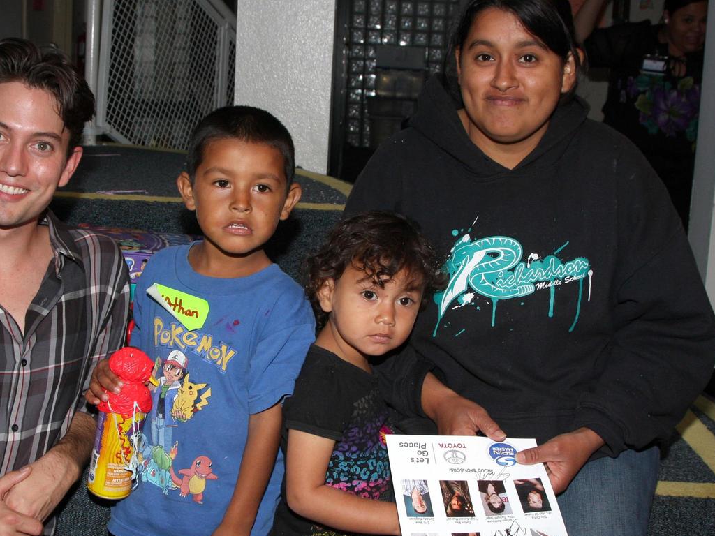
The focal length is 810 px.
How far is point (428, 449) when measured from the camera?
1374mm

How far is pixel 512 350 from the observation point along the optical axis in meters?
1.58

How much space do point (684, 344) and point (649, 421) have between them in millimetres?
168

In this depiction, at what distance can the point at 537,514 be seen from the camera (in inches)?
53.9

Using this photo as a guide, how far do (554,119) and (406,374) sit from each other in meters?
0.59

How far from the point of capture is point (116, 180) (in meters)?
3.00

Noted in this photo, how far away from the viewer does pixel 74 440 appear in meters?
1.52

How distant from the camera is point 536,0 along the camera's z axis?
60.2 inches

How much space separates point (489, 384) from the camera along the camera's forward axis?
5.22 feet

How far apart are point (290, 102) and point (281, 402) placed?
7.29 feet

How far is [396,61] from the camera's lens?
6.43 m

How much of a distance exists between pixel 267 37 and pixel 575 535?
252cm

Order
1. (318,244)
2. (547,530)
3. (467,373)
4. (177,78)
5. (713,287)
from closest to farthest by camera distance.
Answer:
1. (547,530)
2. (467,373)
3. (318,244)
4. (713,287)
5. (177,78)

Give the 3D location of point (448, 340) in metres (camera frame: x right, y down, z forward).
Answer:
(0.18, 0.14, 1.61)

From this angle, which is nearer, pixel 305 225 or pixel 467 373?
pixel 467 373

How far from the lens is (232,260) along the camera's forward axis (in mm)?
1558

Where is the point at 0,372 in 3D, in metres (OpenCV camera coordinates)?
(-0.63, 0.19, 1.40)

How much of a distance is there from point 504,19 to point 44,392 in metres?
1.11

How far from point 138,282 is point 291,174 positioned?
1.26 ft

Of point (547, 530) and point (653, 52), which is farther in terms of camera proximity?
point (653, 52)

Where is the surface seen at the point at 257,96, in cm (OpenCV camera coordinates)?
(-43, -74, 344)

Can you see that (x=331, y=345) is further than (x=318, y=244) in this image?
No

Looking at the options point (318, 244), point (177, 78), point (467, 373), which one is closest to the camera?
point (467, 373)
